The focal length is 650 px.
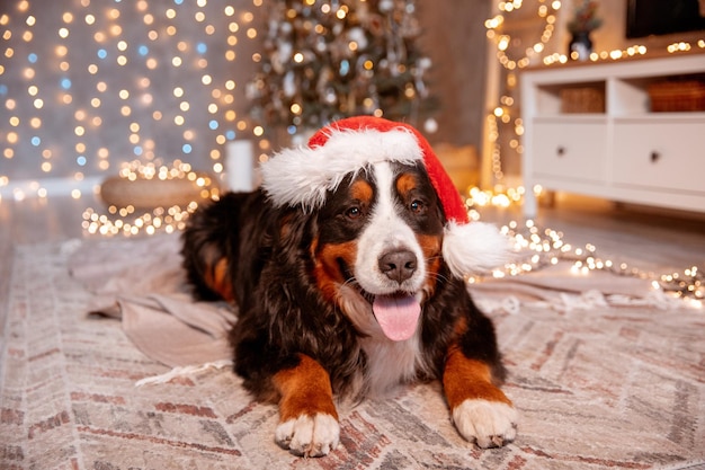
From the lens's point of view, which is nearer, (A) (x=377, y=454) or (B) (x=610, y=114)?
(A) (x=377, y=454)

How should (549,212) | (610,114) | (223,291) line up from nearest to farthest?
(223,291) → (610,114) → (549,212)

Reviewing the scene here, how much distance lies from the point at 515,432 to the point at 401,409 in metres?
0.34

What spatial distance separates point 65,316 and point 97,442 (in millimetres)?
1253

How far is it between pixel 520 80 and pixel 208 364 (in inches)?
156

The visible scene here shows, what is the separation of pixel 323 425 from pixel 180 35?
6070 mm

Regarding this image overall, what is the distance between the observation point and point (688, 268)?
3180 mm

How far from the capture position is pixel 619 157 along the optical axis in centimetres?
402

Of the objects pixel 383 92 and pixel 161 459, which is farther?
pixel 383 92

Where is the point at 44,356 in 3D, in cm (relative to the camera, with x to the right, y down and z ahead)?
(-105, 42, 224)

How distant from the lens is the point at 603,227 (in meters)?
4.43

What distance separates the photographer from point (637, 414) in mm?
1723

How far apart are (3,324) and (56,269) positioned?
96 cm

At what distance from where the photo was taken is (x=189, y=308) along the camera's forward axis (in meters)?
2.59

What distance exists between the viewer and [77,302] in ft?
9.59

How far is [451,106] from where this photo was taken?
674 cm

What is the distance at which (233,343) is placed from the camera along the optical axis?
2066 mm

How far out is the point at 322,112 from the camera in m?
5.60

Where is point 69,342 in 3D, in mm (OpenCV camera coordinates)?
(-1035, 391, 2389)

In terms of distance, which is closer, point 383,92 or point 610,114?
point 610,114

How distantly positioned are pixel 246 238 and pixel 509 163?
4.18 meters

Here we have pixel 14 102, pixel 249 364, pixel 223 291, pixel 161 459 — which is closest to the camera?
pixel 161 459

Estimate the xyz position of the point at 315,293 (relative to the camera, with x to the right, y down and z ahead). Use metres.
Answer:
(-0.10, 0.16, 1.77)
